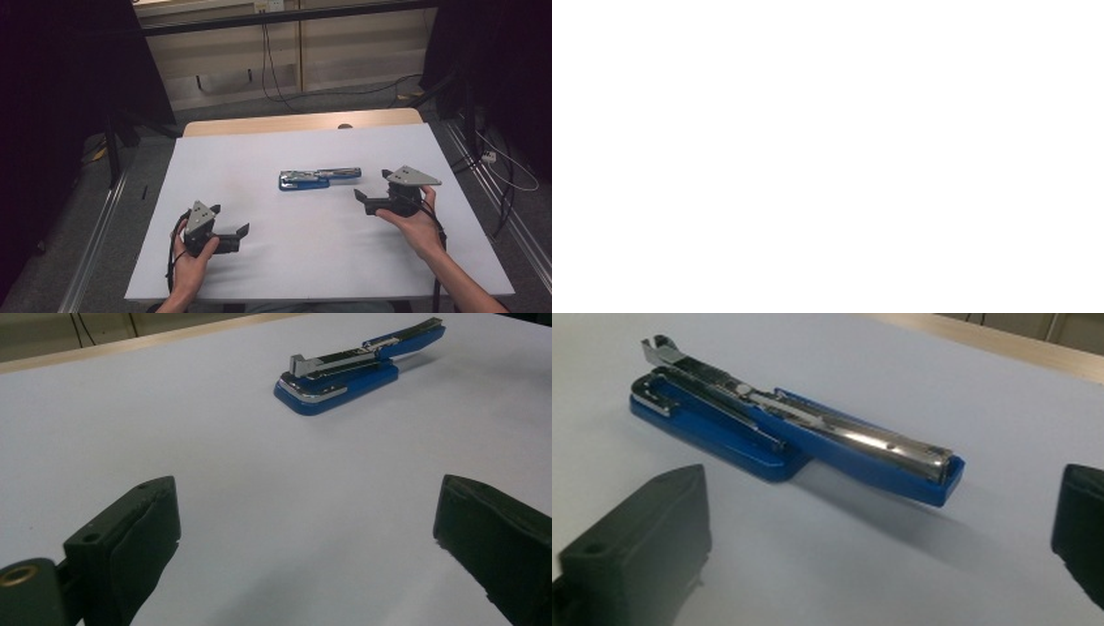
Tell me whether the spot at pixel (920, 322) is closer to the camera than the stapler at (795, 430). (Y/N) Answer: N
Say which is more distant from the camera: the spot at pixel (681, 319) or the spot at pixel (786, 507). Answer: spot at pixel (681, 319)
From where this photo was taken, how far away is the spot at pixel (740, 529) in millimeters? A rough figure will do. Answer: 194
the depth at the spot at pixel (729, 452) in millimeters? A rough figure will do. Answer: 223
Compute the depth of the spot at pixel (1044, 347) in camera coordinates. In millimeters, please. A rough figure will do. Answer: 383
The spot at pixel (889, 502) is how far from the camera in millimeters? A rough figure will do. Answer: 204
How far apart, point to point, are the stapler at (795, 430) and the spot at pixel (740, 529) in millimeters? A rough figure will do. Answer: 55
